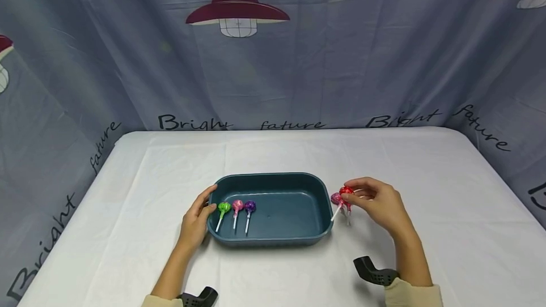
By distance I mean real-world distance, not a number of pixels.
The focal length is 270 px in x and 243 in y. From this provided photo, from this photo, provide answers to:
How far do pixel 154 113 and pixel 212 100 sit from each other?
19.6 cm

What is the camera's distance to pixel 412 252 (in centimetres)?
41.7

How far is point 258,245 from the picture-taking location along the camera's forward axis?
547 millimetres

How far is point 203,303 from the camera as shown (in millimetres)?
464

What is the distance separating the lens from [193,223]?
51.4 centimetres

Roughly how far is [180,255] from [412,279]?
36.8 centimetres

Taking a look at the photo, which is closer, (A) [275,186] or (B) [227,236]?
(B) [227,236]

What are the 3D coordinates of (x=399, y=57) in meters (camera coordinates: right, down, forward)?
(0.285, -0.241, 0.604)

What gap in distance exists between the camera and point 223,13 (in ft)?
1.67

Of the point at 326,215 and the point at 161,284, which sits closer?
the point at 161,284

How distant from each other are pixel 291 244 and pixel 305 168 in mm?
217

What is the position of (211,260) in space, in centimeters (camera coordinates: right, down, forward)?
(-12.1, 23.1, 53.6)

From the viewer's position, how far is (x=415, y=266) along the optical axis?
0.41 metres

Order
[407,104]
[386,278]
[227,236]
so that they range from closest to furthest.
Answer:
[386,278], [227,236], [407,104]

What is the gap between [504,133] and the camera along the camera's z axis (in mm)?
695

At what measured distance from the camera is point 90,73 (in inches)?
24.01

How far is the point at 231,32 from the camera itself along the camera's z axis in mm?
540

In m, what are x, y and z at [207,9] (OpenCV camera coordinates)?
(-0.127, -0.313, 0.498)

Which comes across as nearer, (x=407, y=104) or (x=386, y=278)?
(x=386, y=278)

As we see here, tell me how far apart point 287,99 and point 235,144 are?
0.20 meters

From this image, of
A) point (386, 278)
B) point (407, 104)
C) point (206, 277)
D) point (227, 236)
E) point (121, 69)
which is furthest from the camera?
point (407, 104)

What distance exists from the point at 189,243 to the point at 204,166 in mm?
255

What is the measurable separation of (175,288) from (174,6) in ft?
1.86
